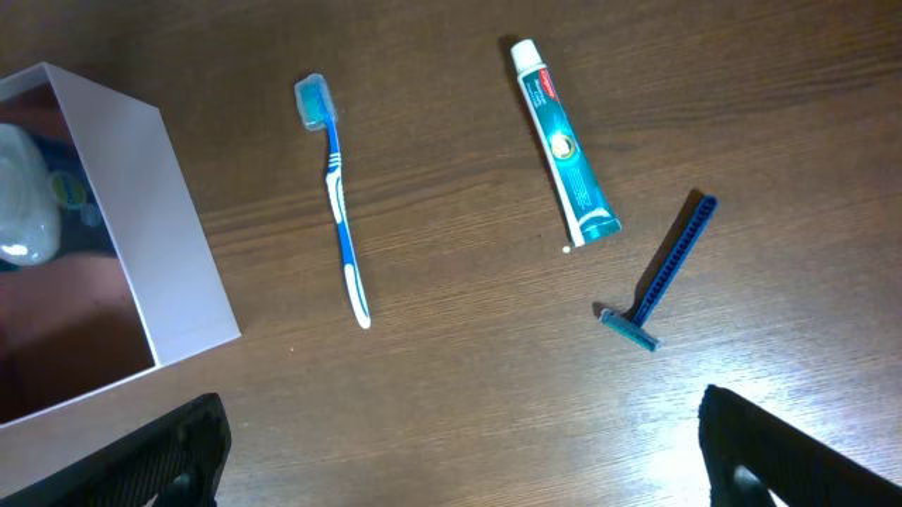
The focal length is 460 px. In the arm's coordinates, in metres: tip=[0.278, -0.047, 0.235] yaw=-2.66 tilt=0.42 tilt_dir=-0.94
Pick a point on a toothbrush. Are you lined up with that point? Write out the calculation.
Toothbrush: at (312, 89)
Spot straight below the gripper: (471, 296)
Offset right in the picture ≈ -0.117 m
Offset up in the picture ≈ 0.152 m
Picture right, in the arm's axes = (cos(yaw), sin(yaw)) = (cos(-2.66), sin(-2.66)) = (-0.886, -0.463)
Picture up, in the arm's axes = (-sin(yaw), cos(yaw)) = (0.463, -0.886)
Move = offset right × picture right + offset up × picture up = -0.117 × (-0.886, -0.463) + 0.152 × (0.463, -0.886) = (0.174, -0.081) m
New position = tip + move = (0.278, -0.047) + (0.174, -0.081) = (0.452, -0.128) m
Distance to move = √(0.174² + (-0.081)²) = 0.192 m
Lined up (within 0.02 m)? 0.192 ≥ 0.02, so no
